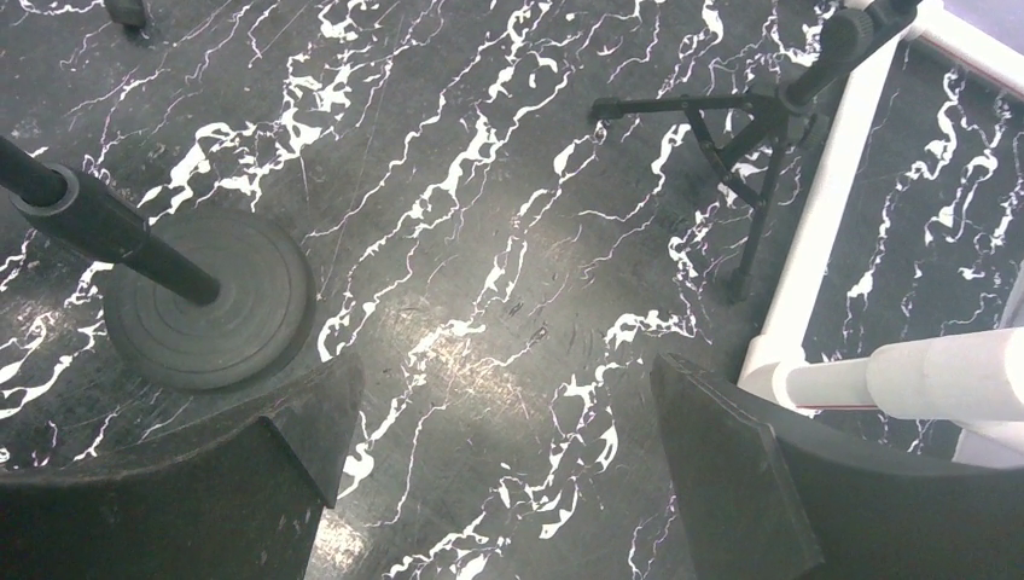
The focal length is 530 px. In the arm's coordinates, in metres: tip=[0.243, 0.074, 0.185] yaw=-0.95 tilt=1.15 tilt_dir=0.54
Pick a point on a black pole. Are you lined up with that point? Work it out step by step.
Black pole: pixel (83, 216)
Where the gripper would land, going straight down: (458, 405)
Gap right in the image ~ -0.134 m
Gap up in the image ~ 0.050 m
Image right, in the arm's axes = (cos(yaw), sin(yaw)) = (cos(-0.95), sin(-0.95)) = (0.582, -0.813)
Image up, in the arm's axes = (-sin(yaw), cos(yaw)) = (0.813, 0.582)
Move = gap right * image right + gap up * image up = -0.134 * (0.582, -0.813) + 0.050 * (0.813, 0.582) = (-0.037, 0.138) m
New position = tip + move = (0.243, 0.074) + (-0.037, 0.138) = (0.206, 0.212) m
Length of the move = sqrt((-0.037)**2 + 0.138**2) = 0.143 m
Lined up (within 0.02 m)? 0.143 >= 0.02, so no
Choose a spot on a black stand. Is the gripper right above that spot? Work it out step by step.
Black stand: pixel (859, 30)
Where the gripper would land, going straight down: (458, 405)
Gap right in the image ~ 0.162 m
Gap up in the image ~ 0.151 m
Image right, in the arm's axes = (cos(yaw), sin(yaw)) = (cos(-0.95), sin(-0.95)) = (0.582, -0.813)
Image up, in the arm's axes = (-sin(yaw), cos(yaw)) = (0.813, 0.582)
Move = gap right * image right + gap up * image up = 0.162 * (0.582, -0.813) + 0.151 * (0.813, 0.582) = (0.217, -0.044) m
New position = tip + move = (0.243, 0.074) + (0.217, -0.044) = (0.460, 0.030) m
Length of the move = sqrt(0.217**2 + (-0.044)**2) = 0.221 m
Lined up (within 0.02 m)? 0.221 >= 0.02, so no
